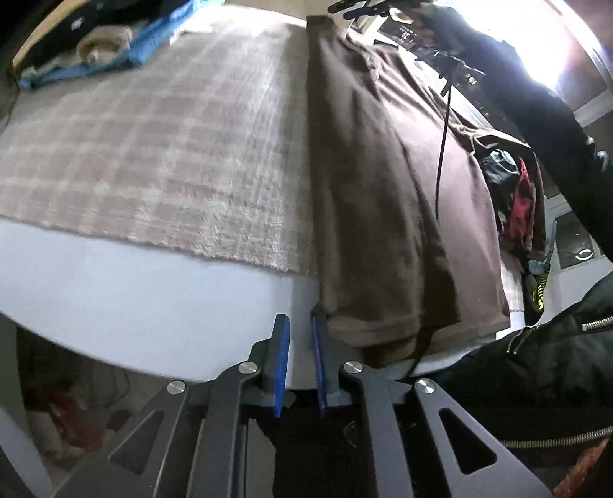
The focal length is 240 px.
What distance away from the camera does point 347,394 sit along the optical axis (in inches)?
2.69

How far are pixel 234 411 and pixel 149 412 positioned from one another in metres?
0.029

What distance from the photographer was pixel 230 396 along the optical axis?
0.203 feet

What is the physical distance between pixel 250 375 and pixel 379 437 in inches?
1.89

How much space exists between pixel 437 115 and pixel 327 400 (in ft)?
1.557

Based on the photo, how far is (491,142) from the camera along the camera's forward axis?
313 mm

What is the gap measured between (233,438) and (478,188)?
424 mm

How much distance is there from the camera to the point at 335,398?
0.066 metres

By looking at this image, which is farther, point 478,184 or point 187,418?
point 478,184

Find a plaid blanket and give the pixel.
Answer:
(161, 145)

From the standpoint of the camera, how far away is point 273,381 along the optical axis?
7.4 centimetres

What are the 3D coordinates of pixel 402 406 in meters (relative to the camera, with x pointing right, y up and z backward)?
(0.032, -0.050, -0.062)

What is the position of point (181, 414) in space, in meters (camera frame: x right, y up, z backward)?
(-0.038, -0.048, -0.053)

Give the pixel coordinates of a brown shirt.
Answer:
[383,199]

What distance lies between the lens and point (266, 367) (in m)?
0.080

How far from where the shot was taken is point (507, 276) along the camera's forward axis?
313mm

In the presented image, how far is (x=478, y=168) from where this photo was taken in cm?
31.2
